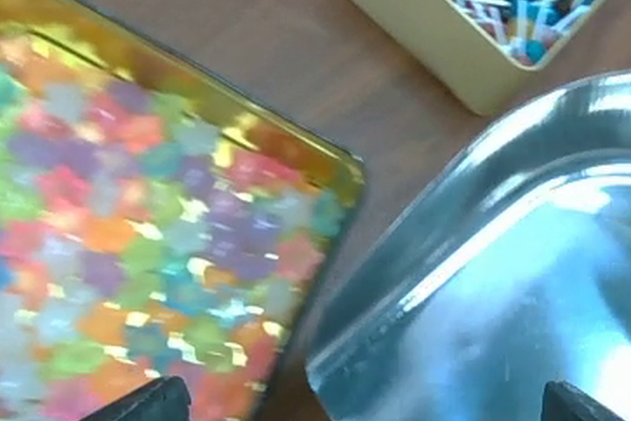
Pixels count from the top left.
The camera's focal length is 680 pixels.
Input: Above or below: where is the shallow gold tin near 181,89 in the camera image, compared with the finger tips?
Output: above
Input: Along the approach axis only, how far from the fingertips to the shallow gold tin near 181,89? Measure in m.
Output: about 0.185 meters
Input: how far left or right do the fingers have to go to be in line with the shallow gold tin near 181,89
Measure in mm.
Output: left 88 millimeters
